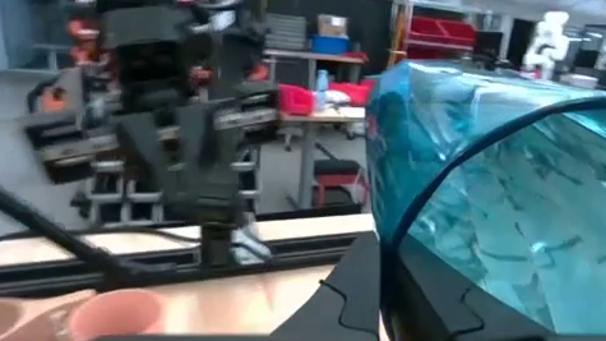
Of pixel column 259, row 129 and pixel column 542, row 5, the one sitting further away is pixel column 542, row 5.
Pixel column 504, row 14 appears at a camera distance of 5.12 metres.
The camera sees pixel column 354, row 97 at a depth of 2.64 metres.
